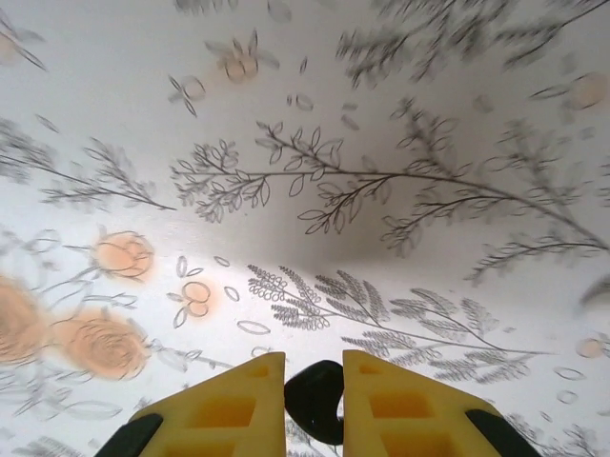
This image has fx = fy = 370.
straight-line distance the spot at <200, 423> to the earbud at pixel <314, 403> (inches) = 1.3
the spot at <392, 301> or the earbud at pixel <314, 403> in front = earbud at pixel <314, 403>
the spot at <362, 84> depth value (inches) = 4.0
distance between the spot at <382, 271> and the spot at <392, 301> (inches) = 0.5
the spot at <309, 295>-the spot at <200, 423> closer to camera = spot at <200, 423>
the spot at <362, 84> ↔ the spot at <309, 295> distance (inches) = 2.7
